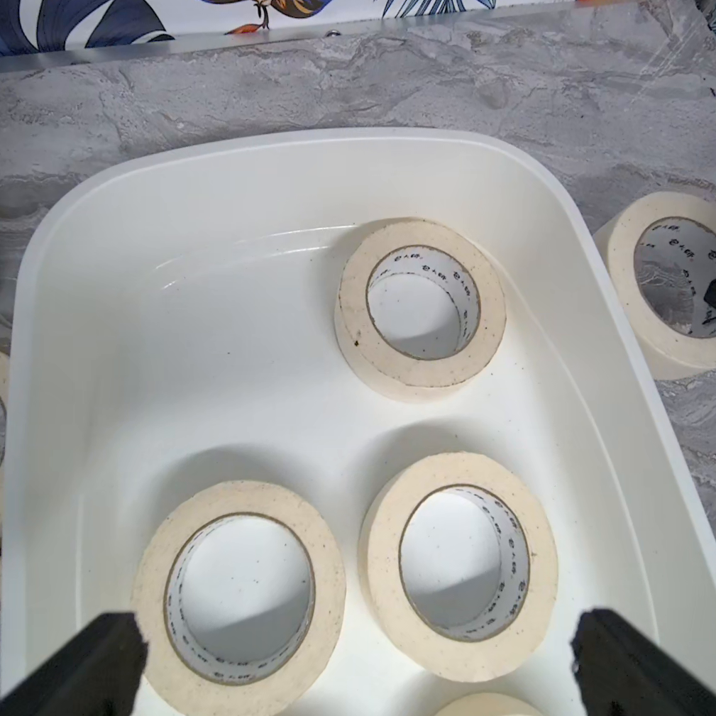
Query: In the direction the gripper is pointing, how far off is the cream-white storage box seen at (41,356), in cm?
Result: about 15.4 centimetres
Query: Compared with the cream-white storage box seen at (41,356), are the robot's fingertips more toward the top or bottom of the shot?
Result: bottom
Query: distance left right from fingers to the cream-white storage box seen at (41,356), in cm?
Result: left by 15.8 centimetres
